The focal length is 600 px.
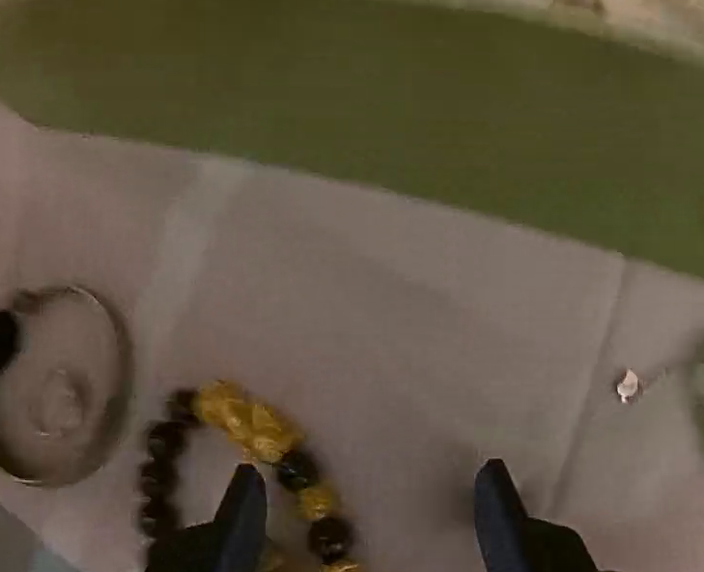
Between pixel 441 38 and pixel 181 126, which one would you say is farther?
pixel 181 126

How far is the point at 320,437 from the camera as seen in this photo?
0.429ft

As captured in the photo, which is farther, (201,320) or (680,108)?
(201,320)

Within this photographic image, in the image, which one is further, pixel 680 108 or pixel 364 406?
pixel 364 406

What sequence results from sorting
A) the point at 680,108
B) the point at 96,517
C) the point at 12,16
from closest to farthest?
the point at 680,108 < the point at 12,16 < the point at 96,517

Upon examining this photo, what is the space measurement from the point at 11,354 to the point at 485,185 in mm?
123

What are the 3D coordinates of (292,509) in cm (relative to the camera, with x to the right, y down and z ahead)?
(-1.4, 5.0, 12.6)

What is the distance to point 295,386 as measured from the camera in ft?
0.444

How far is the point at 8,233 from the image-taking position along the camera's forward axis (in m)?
0.170

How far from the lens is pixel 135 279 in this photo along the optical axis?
0.154 m

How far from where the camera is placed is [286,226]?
14.9cm

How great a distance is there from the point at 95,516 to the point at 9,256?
0.286ft

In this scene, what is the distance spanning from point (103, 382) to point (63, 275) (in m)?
0.037

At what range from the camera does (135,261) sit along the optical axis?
0.510 feet

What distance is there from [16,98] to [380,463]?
0.154 m

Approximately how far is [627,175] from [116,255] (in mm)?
130

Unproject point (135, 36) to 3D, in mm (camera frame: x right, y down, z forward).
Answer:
(-44, -51, 108)

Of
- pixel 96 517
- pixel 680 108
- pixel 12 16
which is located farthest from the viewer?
pixel 96 517

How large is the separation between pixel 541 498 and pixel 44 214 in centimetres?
16.1

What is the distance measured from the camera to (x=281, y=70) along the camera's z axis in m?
0.106

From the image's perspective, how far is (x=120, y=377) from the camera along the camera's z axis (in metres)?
0.146

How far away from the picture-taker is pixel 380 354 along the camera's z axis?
134 millimetres

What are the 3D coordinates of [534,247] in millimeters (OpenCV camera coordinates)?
(42, -9, 134)
